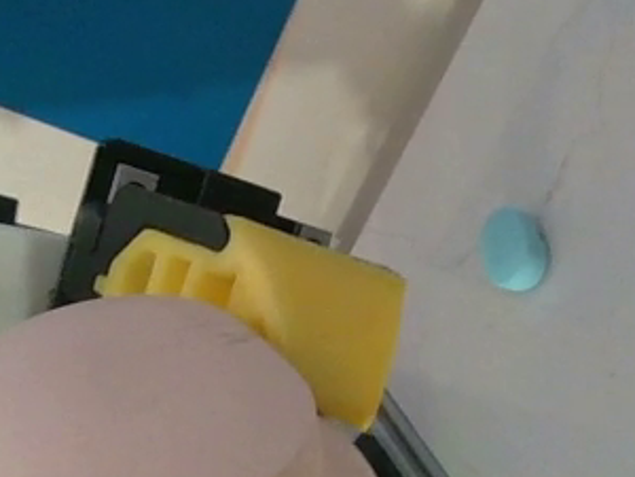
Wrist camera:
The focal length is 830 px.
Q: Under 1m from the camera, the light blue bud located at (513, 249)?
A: yes
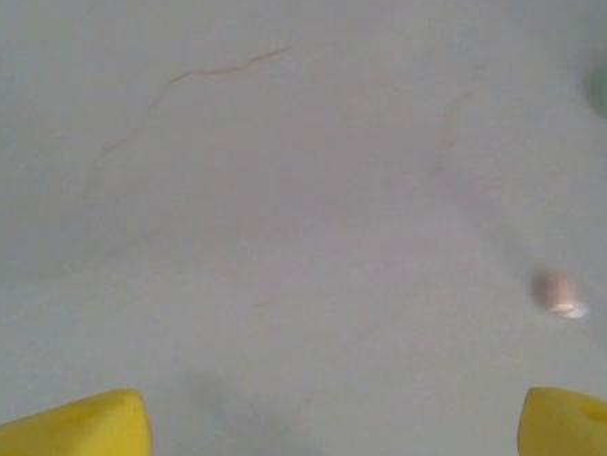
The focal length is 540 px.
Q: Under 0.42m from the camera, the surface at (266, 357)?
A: yes
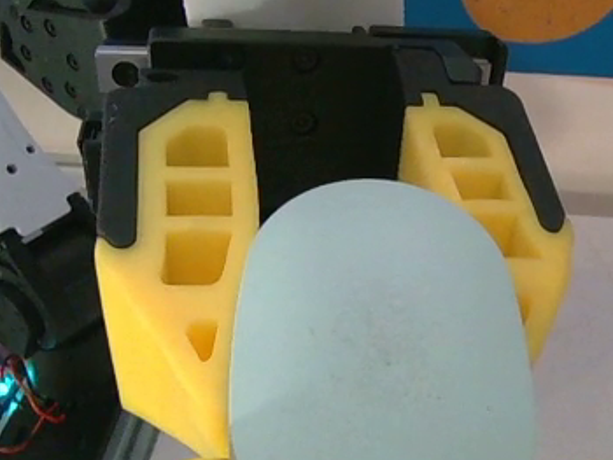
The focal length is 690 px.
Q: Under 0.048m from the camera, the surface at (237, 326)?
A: no
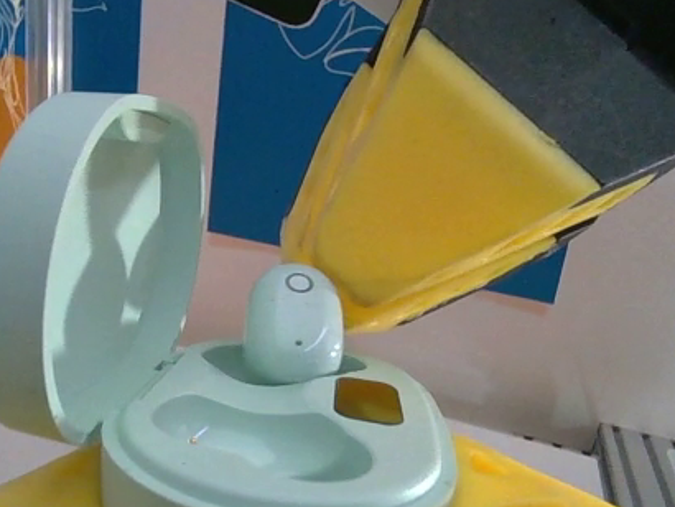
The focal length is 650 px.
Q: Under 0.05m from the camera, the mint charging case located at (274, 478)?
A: no
